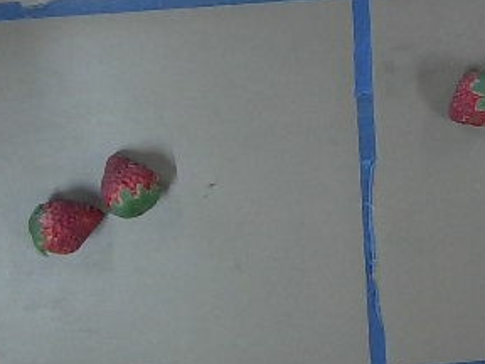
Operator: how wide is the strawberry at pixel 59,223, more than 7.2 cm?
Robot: nope
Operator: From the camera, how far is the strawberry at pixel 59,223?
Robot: 43.0 cm
